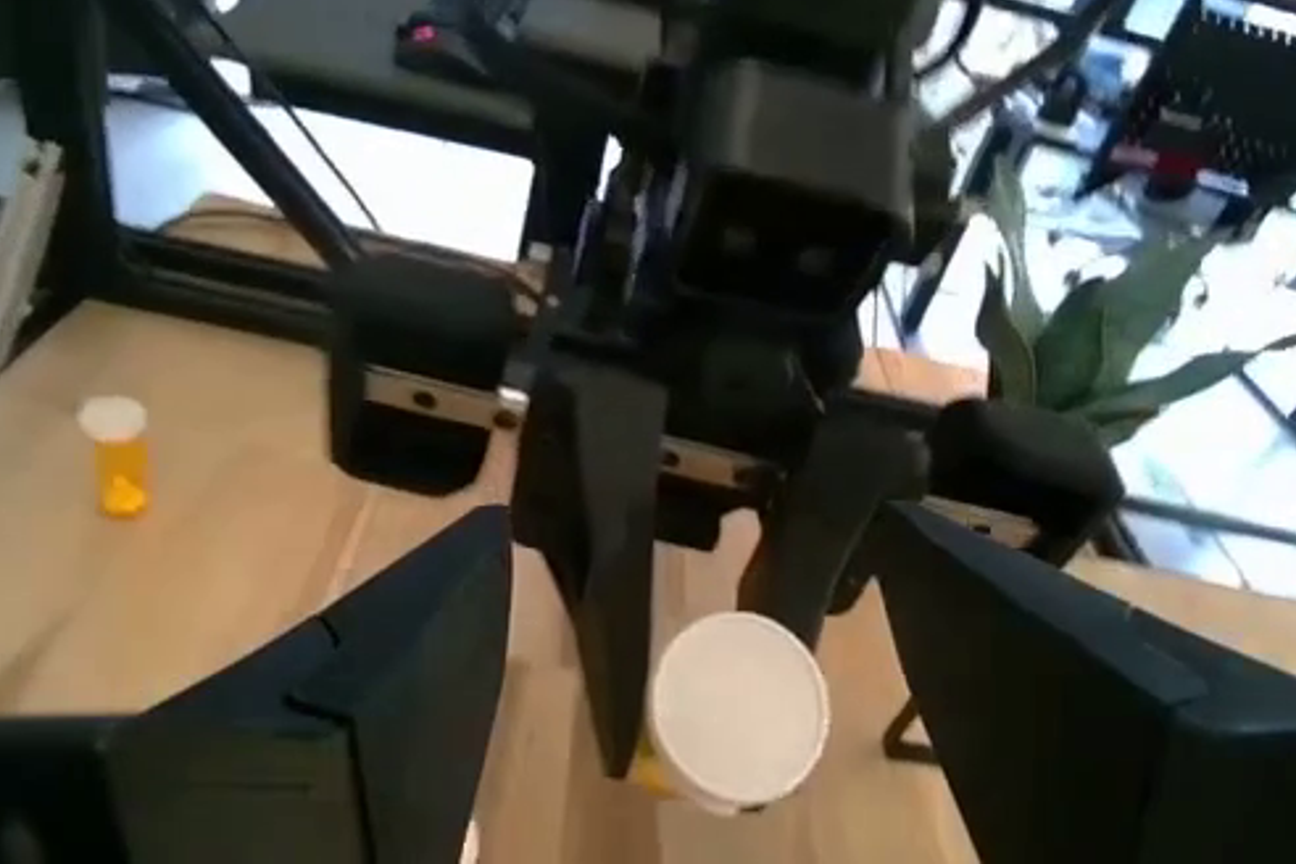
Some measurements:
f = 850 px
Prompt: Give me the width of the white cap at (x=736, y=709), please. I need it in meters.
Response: Just about 0.028m.

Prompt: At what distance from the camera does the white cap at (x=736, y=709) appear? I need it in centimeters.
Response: Estimated at 12.7cm.

